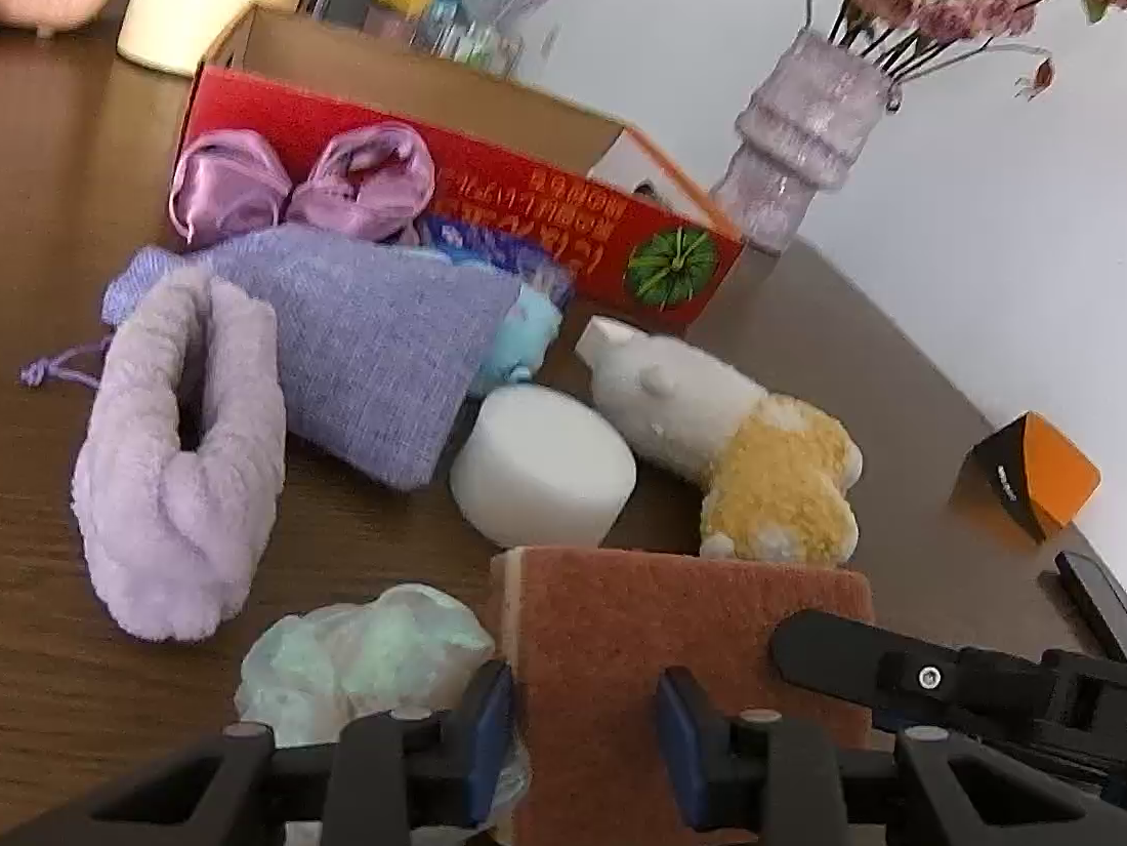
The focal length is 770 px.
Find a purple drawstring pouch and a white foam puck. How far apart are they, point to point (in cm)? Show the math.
Purple drawstring pouch: pixel (377, 332), depth ≈ 24.6 cm
White foam puck: pixel (541, 464), depth ≈ 24.4 cm
Gap across the image ≈ 7.1 cm
Depth gap = 24.6 - 24.4 = 0.2 cm
Distance = √(gap across the image² + depth gap²) = √(7.1² + 0.2²) = 7.1 cm
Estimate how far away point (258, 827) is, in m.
0.078
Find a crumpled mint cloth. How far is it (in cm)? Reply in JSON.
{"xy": [367, 649], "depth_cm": 13.3}
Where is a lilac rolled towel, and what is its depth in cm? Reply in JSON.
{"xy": [184, 464], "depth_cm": 14.3}
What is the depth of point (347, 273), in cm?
25.2
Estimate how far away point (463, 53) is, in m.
1.821
